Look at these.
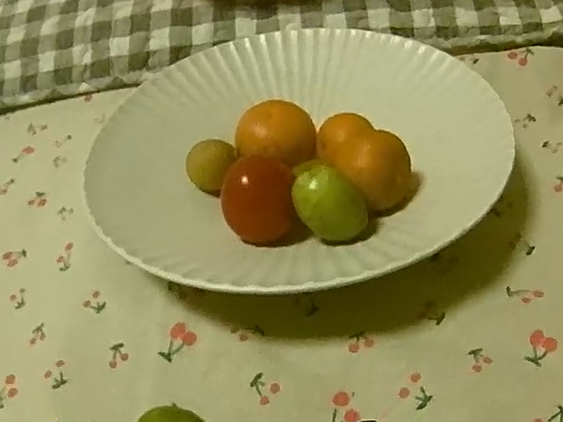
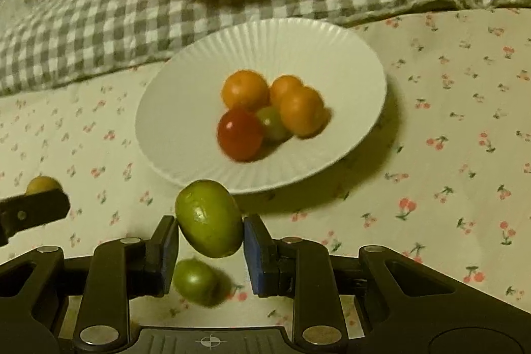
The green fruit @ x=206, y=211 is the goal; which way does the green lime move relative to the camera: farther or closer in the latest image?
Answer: closer
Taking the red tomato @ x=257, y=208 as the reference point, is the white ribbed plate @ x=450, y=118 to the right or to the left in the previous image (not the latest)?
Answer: right
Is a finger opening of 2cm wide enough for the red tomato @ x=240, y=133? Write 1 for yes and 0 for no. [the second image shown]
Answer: 0
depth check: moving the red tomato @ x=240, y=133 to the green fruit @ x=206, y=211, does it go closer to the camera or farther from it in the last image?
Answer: closer
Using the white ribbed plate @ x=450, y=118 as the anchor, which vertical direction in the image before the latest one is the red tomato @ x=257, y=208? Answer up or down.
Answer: down
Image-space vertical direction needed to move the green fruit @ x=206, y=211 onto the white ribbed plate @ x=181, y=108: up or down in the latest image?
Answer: up
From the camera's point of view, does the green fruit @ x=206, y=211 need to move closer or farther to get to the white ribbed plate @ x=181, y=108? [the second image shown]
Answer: farther
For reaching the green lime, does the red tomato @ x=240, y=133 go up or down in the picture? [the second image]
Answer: down
